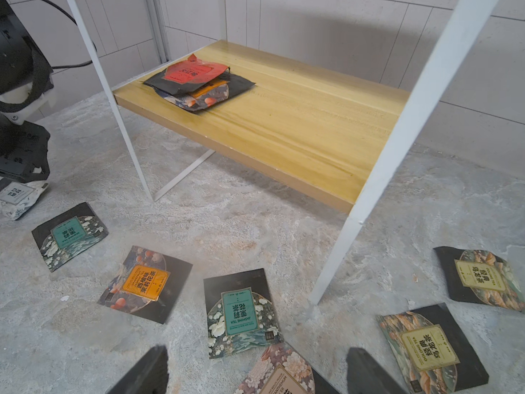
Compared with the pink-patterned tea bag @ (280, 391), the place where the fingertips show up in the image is higher.
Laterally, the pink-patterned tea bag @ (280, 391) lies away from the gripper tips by 0.9 in right.
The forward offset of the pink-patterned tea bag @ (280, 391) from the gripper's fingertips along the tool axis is 3.3 in.
